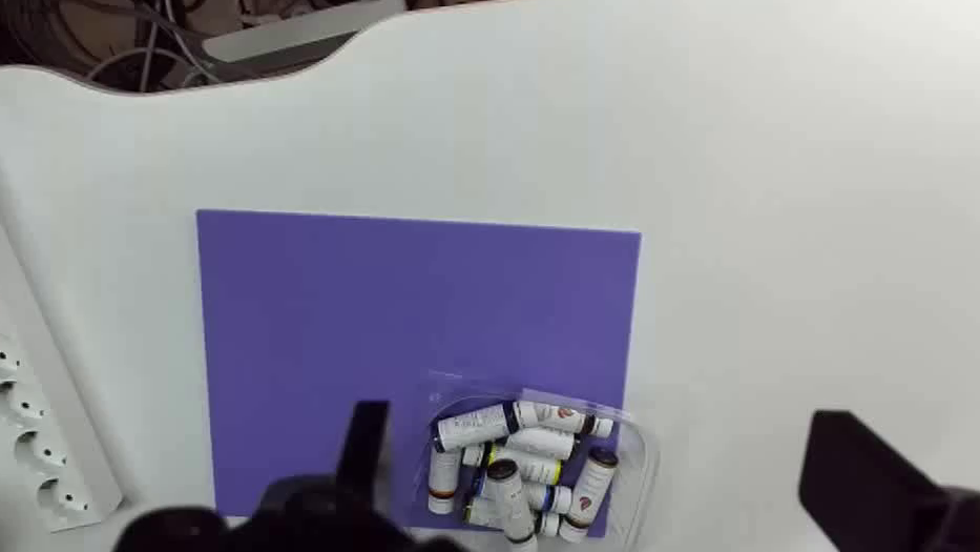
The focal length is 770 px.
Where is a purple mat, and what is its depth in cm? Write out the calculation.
Pixel: (412, 300)
Endpoints: (206, 365), (625, 390)
Apparent span = sqrt((625 - 206)^2 + (390 - 365)^2) = 420 px
Actual span: about 32.9 cm
Depth = focal length * actual span / apparent span = 770 * 32.9 / 420 = 60.3 cm
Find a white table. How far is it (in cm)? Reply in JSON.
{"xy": [832, 227], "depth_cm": 55.7}
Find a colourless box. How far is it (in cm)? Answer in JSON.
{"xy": [642, 478], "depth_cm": 62.7}
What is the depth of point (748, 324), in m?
0.58
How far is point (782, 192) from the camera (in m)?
0.55
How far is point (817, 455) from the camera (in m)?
0.15
